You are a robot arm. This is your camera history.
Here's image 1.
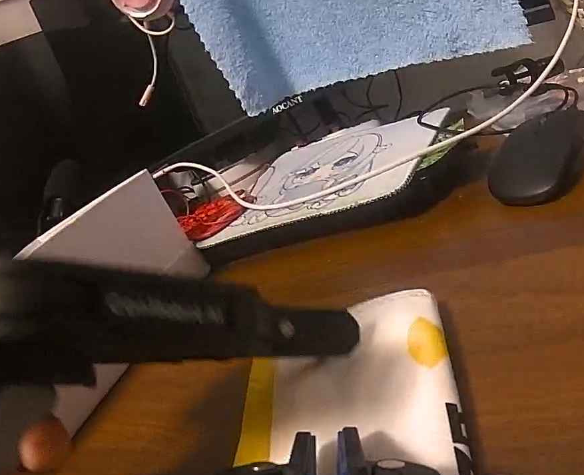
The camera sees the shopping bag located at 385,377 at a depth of 16.9 centimetres.
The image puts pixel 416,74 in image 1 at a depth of 57.5 centimetres.
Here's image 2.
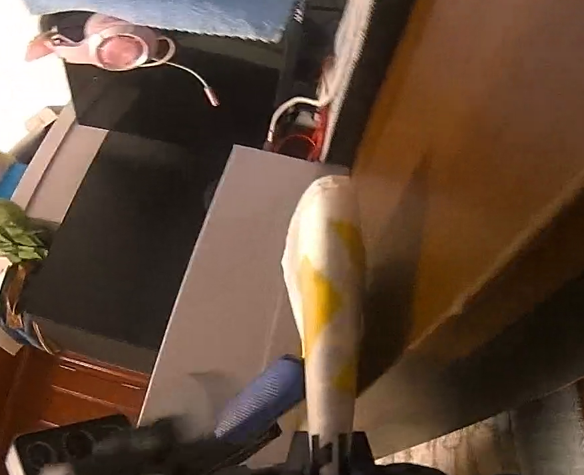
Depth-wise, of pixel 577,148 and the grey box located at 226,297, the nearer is pixel 577,148.
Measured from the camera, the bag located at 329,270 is 12.9 centimetres away.
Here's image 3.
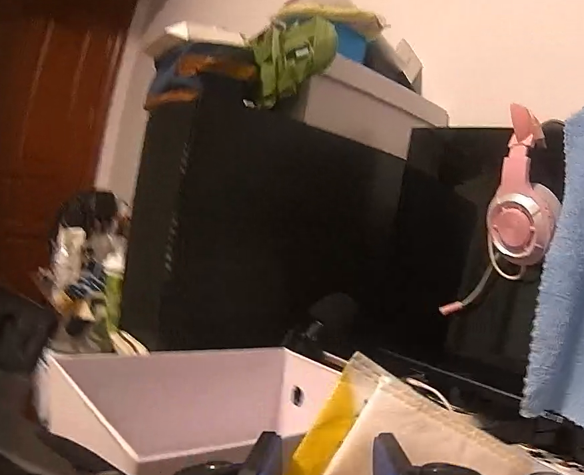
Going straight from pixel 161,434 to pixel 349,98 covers 53.6 centimetres.
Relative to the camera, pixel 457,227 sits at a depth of 65.1 centimetres.
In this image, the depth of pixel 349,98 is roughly 73.3 centimetres.
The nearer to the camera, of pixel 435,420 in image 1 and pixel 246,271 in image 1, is pixel 435,420 in image 1.
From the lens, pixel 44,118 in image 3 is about 219.7 centimetres away.
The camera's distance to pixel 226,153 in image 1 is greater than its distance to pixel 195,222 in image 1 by 11.4 centimetres.
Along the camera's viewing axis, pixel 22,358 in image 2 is 251.3 centimetres out.
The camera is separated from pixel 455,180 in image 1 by 37.9 centimetres.
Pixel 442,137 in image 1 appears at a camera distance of 38.5 centimetres.
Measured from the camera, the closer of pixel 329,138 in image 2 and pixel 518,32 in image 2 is pixel 518,32 in image 2.
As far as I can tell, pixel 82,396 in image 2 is 246.4 centimetres from the camera.
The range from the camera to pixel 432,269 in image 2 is 12.3 centimetres.
